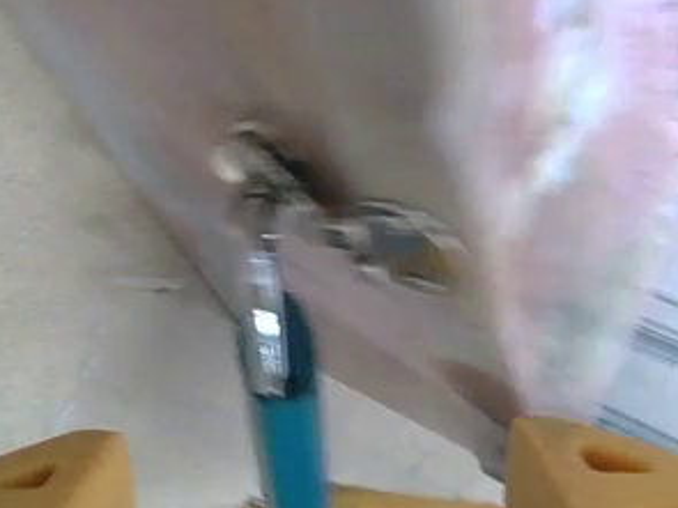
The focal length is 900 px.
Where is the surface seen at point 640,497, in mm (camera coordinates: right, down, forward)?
(25, 20, 77)

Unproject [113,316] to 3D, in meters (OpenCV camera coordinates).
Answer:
(-0.048, 0.013, 0.193)

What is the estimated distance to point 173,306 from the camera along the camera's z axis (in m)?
0.21

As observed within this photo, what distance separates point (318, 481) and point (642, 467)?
57 mm

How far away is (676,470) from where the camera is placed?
0.271ft

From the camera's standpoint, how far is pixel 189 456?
242mm

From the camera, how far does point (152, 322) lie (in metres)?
0.21

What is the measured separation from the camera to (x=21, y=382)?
0.580ft

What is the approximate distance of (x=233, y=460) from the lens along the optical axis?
26.4cm

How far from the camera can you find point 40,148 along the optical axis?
15.7 centimetres

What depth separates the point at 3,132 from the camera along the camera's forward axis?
0.15 metres

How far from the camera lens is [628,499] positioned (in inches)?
3.04

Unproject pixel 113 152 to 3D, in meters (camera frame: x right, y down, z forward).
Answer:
(-0.044, -0.020, 0.171)
